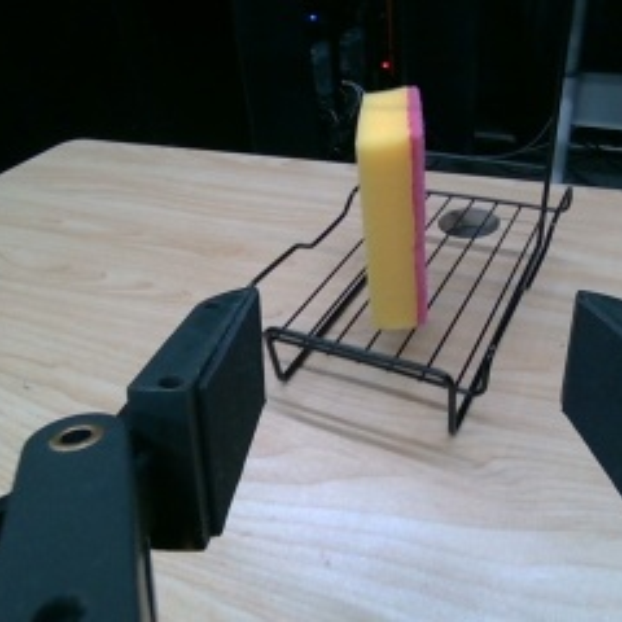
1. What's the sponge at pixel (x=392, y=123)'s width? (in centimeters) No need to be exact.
Roughly 3 centimeters.
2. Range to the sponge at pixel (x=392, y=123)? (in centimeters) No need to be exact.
Roughly 26 centimeters.
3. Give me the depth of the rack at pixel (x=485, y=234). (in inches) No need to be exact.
Roughly 17 inches.
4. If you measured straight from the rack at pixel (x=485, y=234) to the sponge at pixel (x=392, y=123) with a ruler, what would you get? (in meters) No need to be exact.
Roughly 0.20 meters.
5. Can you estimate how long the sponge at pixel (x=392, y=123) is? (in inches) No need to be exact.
Roughly 5 inches.
